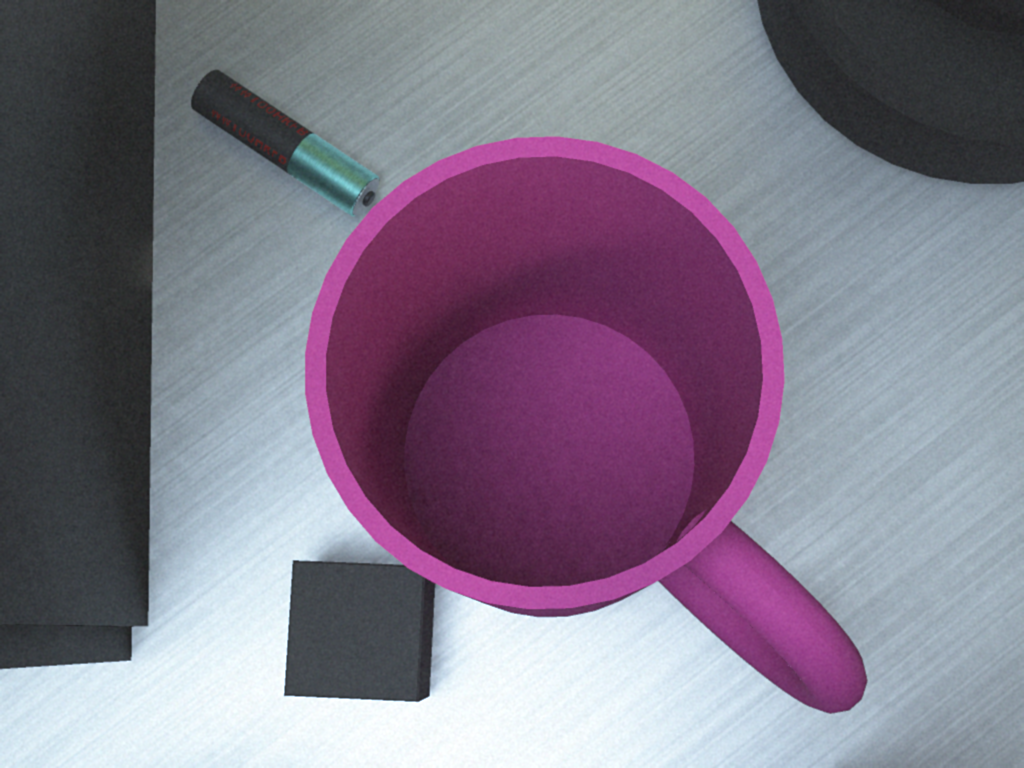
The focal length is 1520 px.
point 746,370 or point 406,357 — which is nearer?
point 746,370

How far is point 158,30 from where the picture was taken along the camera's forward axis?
344mm

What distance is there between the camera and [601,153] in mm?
218

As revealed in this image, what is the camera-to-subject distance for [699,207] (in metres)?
0.216

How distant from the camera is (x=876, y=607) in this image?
318mm

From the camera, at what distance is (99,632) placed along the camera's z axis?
0.299 metres

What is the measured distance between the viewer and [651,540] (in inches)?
12.52

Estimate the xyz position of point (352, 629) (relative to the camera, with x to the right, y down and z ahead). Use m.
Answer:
(-0.031, 0.048, 0.295)

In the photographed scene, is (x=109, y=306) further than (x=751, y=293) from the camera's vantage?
Yes

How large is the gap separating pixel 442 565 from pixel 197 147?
16.3cm

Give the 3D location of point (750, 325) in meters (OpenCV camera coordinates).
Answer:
(0.034, -0.008, 0.219)

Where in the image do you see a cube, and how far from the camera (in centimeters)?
(359, 632), 29.5 centimeters

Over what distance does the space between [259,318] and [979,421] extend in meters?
0.156

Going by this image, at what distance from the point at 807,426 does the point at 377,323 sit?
0.378ft

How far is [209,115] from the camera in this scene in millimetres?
332

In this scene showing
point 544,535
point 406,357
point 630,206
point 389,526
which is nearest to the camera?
point 389,526

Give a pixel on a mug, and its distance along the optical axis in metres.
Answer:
(566, 398), 0.323 metres

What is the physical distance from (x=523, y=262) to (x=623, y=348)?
52mm

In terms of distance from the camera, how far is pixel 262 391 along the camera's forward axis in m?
0.330
